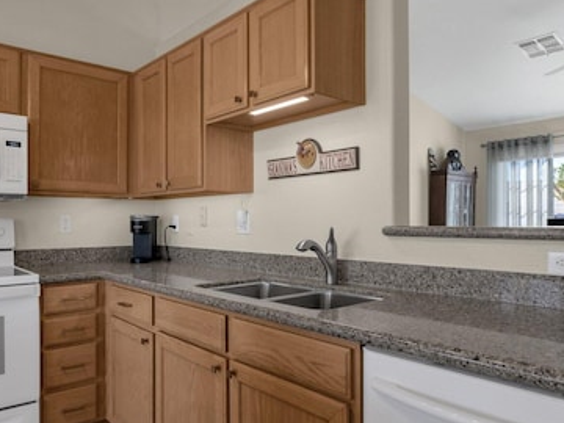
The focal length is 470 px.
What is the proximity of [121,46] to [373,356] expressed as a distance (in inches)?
115

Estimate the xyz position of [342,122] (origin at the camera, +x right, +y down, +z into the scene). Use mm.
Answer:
(272, -394, 2104)

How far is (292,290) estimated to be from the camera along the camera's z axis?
207 cm

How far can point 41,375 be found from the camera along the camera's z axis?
2.35 metres

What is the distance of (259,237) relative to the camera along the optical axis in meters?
2.52

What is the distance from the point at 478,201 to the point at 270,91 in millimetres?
5347

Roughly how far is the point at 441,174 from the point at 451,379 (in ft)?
15.5

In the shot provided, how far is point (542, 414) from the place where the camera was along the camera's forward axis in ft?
2.79

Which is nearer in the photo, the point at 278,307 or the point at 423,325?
the point at 423,325

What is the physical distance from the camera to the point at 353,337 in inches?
47.7

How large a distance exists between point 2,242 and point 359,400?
2359 mm

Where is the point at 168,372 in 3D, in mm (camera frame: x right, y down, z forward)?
(-474, 674, 1964)

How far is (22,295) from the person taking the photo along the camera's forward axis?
2.25 meters

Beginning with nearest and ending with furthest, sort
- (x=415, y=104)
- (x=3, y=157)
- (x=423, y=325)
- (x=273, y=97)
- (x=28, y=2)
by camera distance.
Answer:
1. (x=423, y=325)
2. (x=273, y=97)
3. (x=3, y=157)
4. (x=28, y=2)
5. (x=415, y=104)

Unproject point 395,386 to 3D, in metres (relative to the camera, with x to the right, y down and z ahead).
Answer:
(0.27, 0.42, 1.10)

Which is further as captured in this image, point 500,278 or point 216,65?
point 216,65

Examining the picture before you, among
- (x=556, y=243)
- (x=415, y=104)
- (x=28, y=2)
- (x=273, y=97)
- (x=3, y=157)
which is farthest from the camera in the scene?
(x=415, y=104)

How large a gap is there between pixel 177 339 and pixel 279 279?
0.56 metres

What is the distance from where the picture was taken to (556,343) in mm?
1016

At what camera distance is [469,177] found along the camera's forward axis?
18.9 feet

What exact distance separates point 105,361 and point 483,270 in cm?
198

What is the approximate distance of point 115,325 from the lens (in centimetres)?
242
